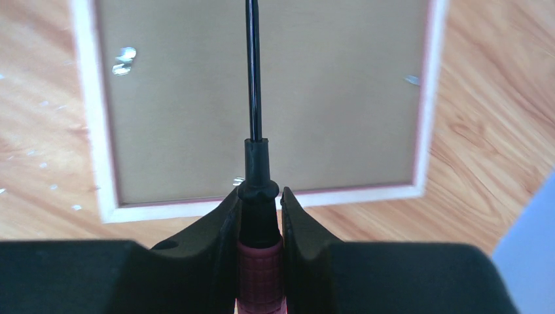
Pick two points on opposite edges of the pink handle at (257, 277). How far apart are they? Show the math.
Physical span ≈ 1.7 cm
Edge pixels: (238, 278), (283, 276)
Span in pixels = √((283 - 238)² + (278 - 276)²) = 45 px
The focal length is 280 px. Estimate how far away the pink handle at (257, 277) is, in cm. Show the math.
Depth = focal length · physical span / span in pixels = 280 · 1.7 / 45 = 10.6 cm
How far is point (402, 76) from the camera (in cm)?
30.4
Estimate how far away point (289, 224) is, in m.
0.093
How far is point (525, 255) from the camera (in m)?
0.401
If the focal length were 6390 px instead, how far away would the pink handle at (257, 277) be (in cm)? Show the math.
Depth = focal length · physical span / span in pixels = 6390 · 1.7 / 45 = 241.4 cm
